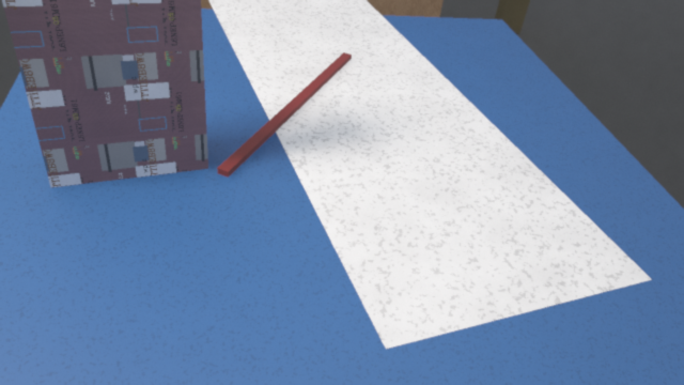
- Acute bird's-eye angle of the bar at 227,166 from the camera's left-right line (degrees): 67
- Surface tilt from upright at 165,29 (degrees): 0
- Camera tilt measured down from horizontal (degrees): 38
